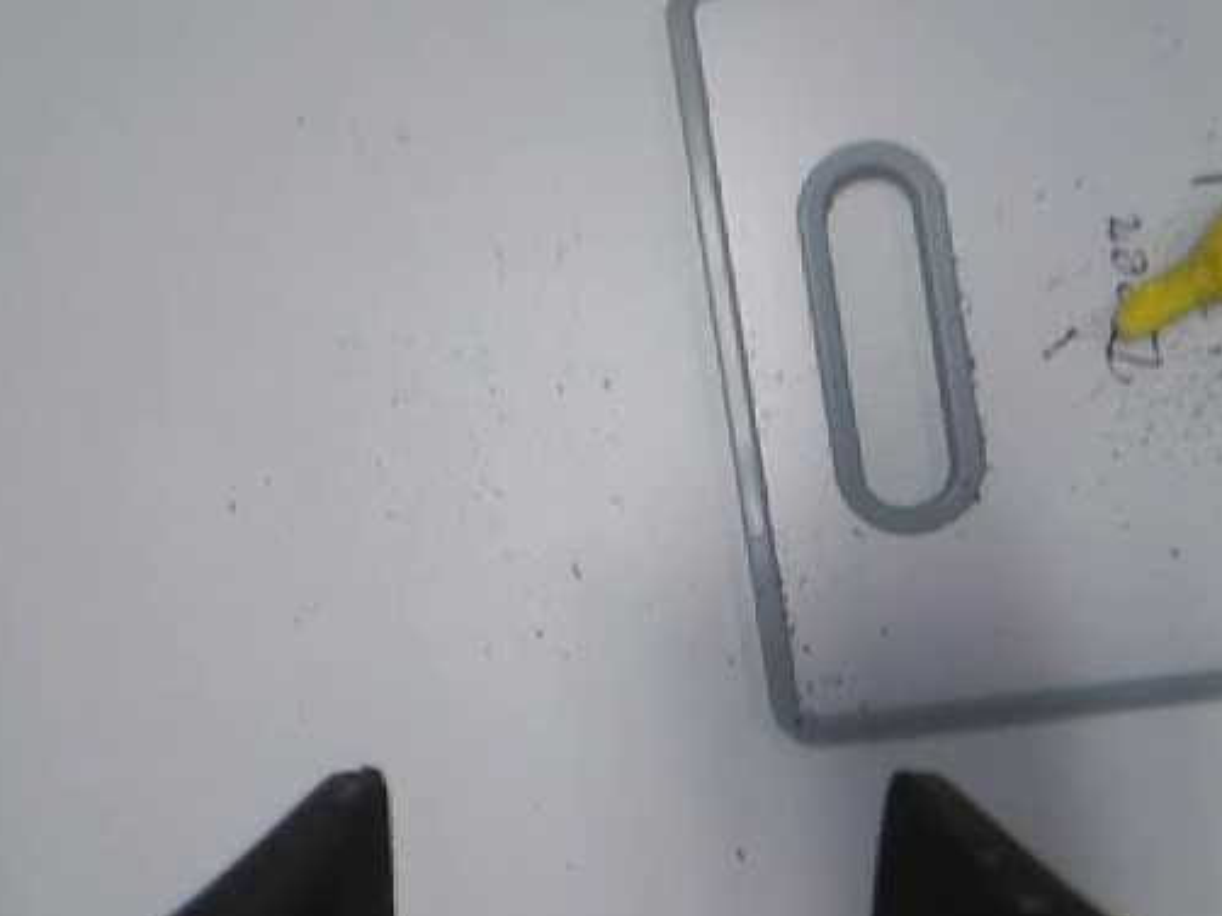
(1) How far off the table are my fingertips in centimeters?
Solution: 22.8 cm
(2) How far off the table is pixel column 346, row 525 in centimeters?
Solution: 0.0 cm
